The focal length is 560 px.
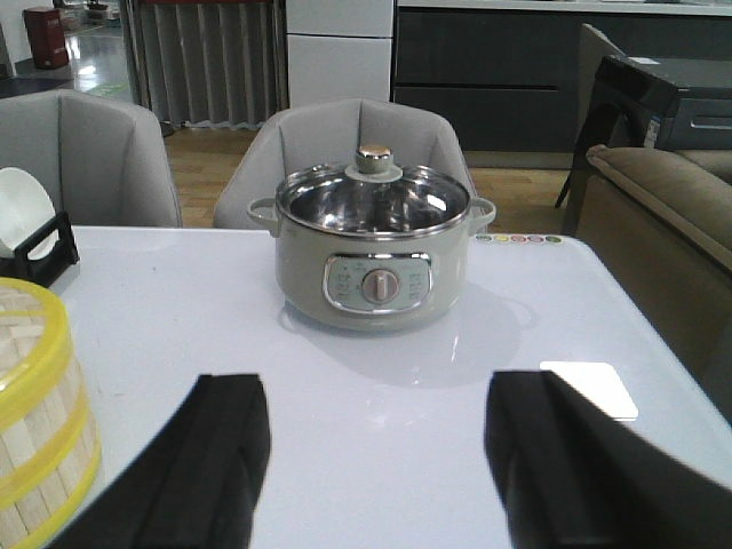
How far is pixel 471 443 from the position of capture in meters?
0.53

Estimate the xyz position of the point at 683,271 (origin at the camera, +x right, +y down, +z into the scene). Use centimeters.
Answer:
(70.5, 2.3, 124.7)

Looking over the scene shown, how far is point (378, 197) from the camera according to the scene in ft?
2.17

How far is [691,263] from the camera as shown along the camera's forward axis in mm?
1224

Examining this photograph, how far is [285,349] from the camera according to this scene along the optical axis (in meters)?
0.65

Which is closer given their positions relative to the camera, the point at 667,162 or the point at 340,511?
the point at 340,511

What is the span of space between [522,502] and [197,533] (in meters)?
0.05

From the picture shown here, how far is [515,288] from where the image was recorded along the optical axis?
0.78m

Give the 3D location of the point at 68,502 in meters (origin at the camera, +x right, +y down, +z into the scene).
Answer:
(-0.229, 0.187, 0.441)

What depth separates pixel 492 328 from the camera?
697 millimetres

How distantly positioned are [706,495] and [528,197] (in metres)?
3.23

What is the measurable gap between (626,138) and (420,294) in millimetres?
1584

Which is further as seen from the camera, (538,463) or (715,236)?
(715,236)

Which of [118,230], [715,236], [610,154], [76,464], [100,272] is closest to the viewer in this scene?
[76,464]

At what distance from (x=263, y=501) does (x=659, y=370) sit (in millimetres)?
456

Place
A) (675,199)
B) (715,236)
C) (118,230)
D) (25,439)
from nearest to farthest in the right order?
(25,439)
(118,230)
(715,236)
(675,199)

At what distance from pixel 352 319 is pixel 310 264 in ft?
0.26

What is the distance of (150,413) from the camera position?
0.55 m

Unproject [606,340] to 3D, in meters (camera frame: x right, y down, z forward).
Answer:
(0.294, 0.095, 0.683)

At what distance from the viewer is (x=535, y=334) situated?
2.264 ft

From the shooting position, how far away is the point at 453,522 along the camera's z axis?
0.45 metres

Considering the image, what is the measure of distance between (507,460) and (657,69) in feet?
7.07
